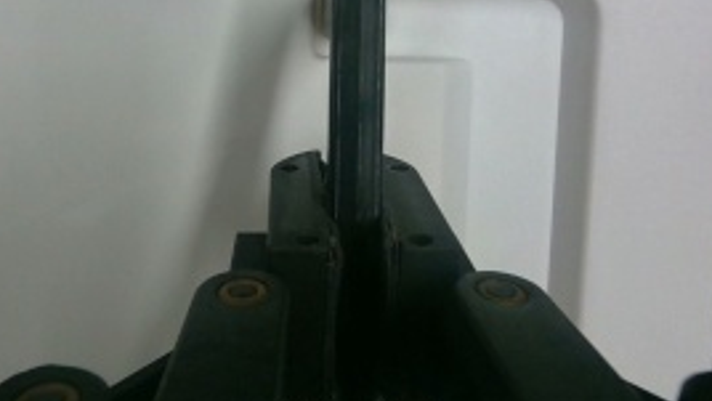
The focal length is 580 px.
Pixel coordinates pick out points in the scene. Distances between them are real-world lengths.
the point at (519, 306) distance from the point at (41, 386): 5 cm.
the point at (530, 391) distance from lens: 6 cm.
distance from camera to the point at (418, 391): 8 cm.
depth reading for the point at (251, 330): 7 cm.
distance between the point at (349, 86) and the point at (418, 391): 4 cm.
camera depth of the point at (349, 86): 8 cm.
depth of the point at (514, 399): 6 cm.
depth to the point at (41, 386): 6 cm.
